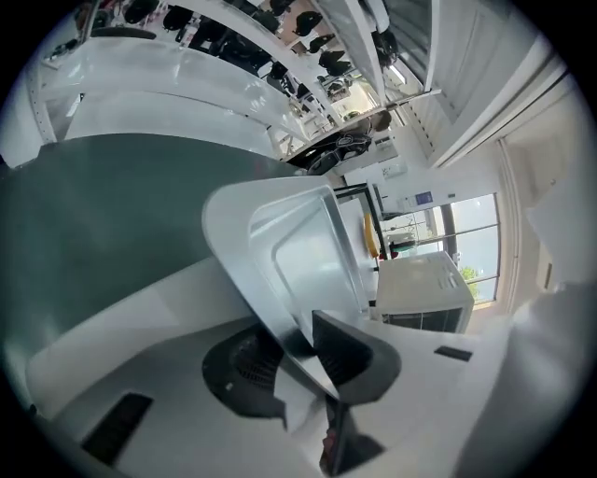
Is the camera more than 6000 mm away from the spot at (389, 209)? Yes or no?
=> no
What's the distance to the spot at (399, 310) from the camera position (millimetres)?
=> 284 mm
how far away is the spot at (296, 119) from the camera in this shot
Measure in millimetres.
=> 1164 mm
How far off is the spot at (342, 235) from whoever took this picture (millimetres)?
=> 235 mm
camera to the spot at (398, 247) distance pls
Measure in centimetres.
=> 338.1 cm
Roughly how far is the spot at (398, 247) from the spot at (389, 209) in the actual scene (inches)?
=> 43.5 in
